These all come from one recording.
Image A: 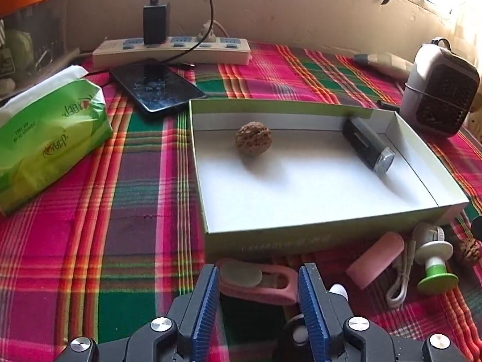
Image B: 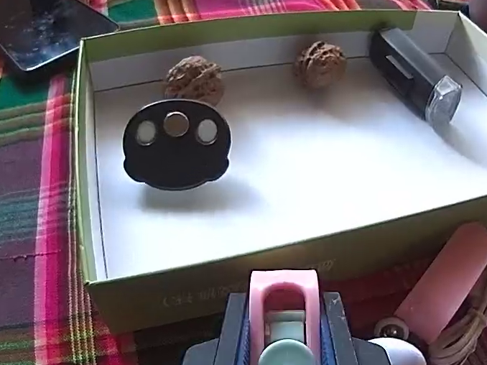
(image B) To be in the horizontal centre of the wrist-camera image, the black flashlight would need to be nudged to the left.
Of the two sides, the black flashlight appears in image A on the right.
